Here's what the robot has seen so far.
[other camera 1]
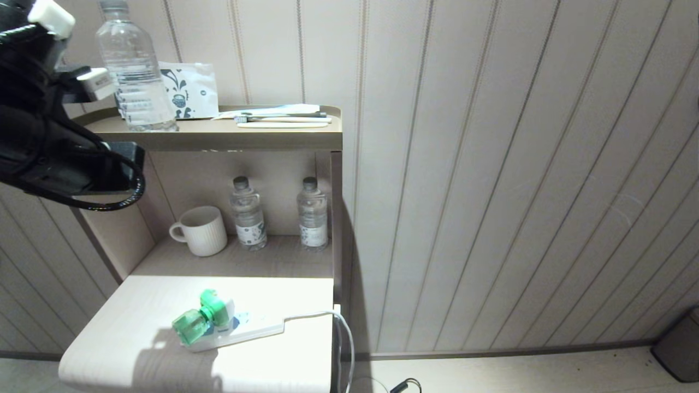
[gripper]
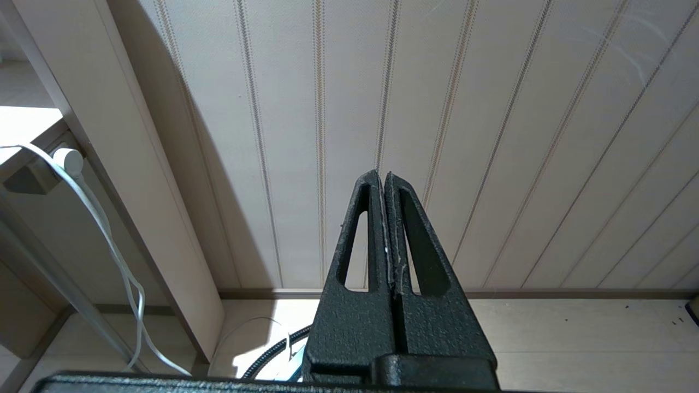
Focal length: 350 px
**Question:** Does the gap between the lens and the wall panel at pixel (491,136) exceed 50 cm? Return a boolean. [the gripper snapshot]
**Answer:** true

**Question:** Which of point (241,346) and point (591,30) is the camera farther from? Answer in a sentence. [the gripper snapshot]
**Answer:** Point (241,346) lies farther out.

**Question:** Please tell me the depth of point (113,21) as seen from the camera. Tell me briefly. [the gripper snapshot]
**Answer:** Depth: 53.6 cm.

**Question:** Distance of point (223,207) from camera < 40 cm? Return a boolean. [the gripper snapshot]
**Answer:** false

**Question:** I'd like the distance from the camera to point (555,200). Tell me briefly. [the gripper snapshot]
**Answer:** 78.4 cm or so.

